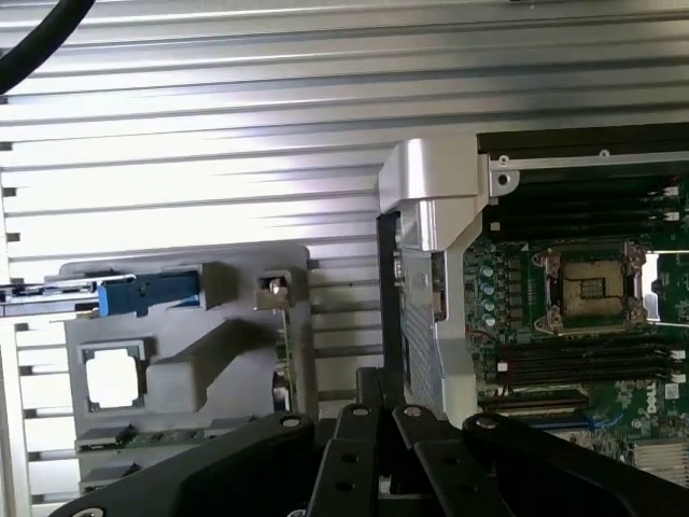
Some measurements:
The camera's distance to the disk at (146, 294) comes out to 24.8 cm.
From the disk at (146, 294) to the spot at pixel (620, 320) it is 37.5 cm.
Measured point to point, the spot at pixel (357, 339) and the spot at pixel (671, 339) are 27.3 cm apart.
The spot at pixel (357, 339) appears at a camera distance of 38.0 cm.
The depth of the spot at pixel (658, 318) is 35.2 cm.
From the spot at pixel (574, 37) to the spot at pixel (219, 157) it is 33.0 cm.
